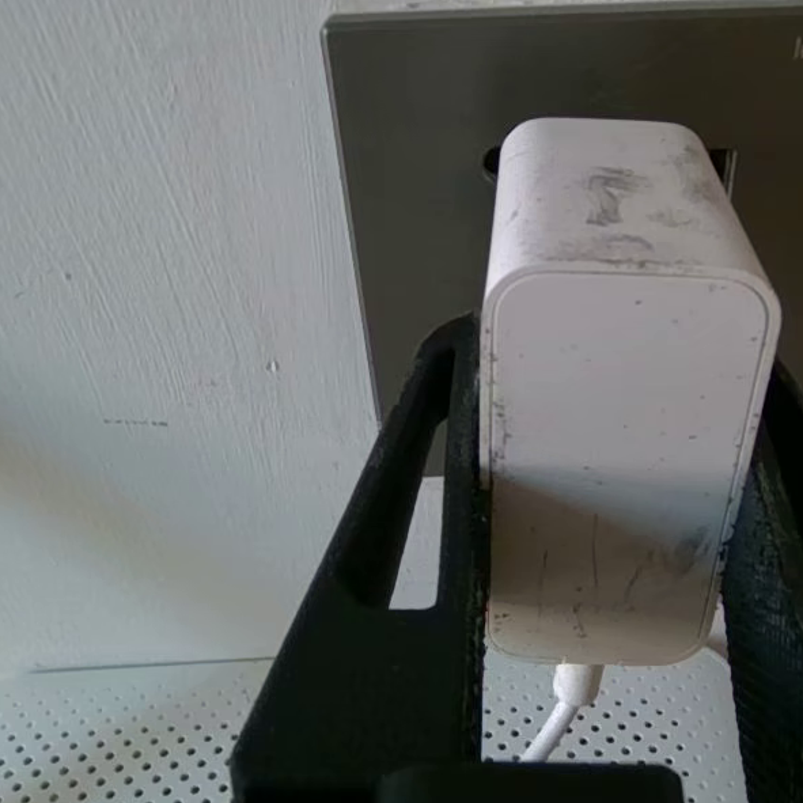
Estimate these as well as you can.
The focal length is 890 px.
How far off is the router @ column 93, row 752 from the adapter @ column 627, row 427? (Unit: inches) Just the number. 7.3
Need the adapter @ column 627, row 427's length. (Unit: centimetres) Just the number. 7.2
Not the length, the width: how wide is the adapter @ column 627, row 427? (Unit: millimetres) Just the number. 30
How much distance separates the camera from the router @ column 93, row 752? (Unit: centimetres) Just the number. 21.4
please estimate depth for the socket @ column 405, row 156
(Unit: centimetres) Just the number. 14.4
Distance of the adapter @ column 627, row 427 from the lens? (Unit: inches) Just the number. 3.8
